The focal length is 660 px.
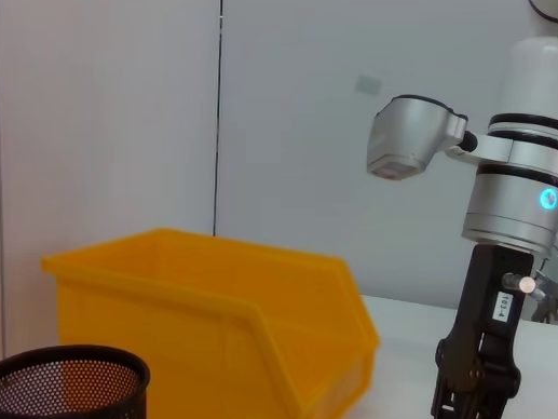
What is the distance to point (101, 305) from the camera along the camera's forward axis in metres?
0.458

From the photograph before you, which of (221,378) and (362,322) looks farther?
(362,322)

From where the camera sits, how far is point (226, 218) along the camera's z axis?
88.7 cm

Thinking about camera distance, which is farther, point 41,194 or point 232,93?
point 232,93

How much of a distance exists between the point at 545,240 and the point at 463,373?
0.093 m

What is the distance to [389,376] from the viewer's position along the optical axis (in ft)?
1.934

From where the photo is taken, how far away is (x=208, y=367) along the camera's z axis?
42.5 centimetres

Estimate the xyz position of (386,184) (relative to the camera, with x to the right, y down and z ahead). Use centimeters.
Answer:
(13.3, -3.1, 81.5)

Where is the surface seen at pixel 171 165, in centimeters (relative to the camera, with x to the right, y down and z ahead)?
(-12.5, -5.1, 75.9)

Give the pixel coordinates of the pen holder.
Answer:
(59, 408)

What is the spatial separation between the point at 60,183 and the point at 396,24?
1.448 feet

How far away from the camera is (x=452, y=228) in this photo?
31.51 inches

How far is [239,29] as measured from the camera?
33.22 inches

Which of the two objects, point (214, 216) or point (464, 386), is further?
point (214, 216)

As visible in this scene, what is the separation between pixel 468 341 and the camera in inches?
15.51

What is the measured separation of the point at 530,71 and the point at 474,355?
0.580ft

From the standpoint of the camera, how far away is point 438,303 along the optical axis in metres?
0.814

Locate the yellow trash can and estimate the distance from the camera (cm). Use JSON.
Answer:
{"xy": [216, 345], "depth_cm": 41.8}

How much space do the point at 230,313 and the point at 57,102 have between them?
0.879 feet
